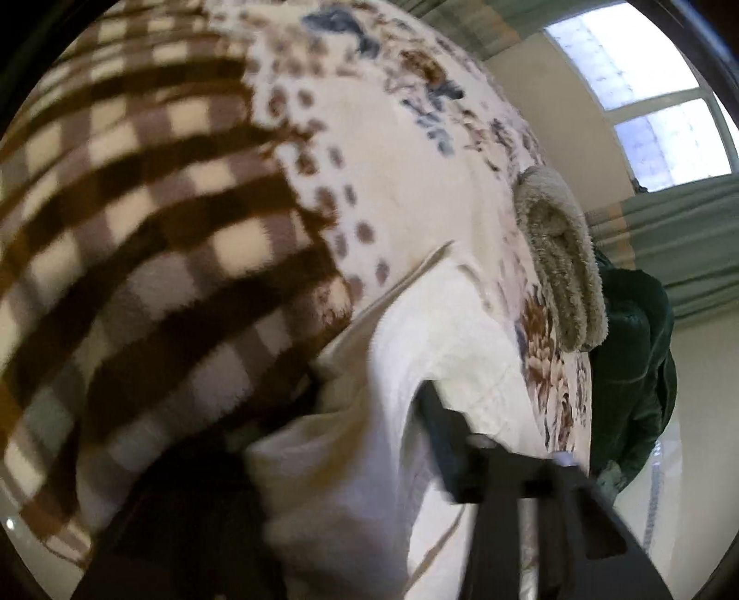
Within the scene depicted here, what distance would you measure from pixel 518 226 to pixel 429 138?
7.67 inches

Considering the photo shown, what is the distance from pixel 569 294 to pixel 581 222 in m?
0.115

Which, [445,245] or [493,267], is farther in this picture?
[493,267]

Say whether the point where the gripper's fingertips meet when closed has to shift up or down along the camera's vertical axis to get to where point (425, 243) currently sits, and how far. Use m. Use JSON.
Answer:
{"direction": "up", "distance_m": 0.075}

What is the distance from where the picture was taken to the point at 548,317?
1.168 feet

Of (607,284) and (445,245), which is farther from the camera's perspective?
(607,284)

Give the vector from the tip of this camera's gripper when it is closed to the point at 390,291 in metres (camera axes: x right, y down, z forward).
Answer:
(0.009, -0.044, 0.003)

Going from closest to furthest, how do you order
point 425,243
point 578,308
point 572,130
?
point 425,243 → point 578,308 → point 572,130

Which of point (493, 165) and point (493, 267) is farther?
point (493, 165)

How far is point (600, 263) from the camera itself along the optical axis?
2.694 ft

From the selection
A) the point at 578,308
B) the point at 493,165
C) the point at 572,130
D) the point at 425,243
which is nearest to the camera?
the point at 425,243

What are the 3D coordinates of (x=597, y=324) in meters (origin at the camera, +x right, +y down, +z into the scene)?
(0.380, 0.022, 0.362)

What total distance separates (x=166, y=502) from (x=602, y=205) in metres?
1.913

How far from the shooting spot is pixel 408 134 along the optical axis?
0.180m

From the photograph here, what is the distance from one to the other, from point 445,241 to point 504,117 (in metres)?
0.730

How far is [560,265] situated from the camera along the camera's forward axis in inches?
13.47

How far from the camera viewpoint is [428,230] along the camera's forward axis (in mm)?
168

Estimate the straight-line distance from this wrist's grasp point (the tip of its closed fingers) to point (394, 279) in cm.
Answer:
5.2

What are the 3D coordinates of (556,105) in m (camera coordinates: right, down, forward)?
(1.060, -1.181, 1.018)

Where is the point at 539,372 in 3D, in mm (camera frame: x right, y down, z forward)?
(199, 73, 286)

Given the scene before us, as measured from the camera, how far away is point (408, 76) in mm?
217

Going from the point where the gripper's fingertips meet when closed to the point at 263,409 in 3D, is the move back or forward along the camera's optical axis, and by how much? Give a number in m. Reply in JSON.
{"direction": "back", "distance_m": 0.047}

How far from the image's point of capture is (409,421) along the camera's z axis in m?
0.104

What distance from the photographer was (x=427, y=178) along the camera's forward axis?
0.594 feet

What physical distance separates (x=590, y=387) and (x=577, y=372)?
0.743 feet

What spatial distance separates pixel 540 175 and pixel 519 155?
26.8 centimetres

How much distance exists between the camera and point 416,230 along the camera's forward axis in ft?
0.525
